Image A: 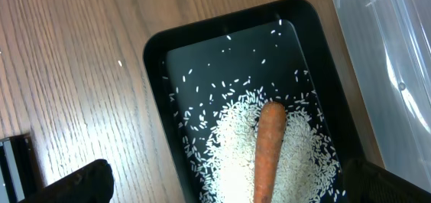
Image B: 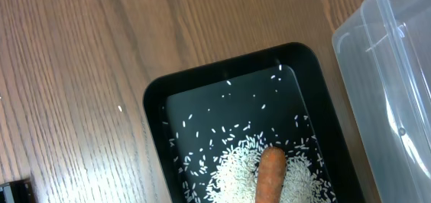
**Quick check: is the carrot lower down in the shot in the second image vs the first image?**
yes

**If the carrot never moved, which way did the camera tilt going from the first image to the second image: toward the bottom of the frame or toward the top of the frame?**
toward the top of the frame

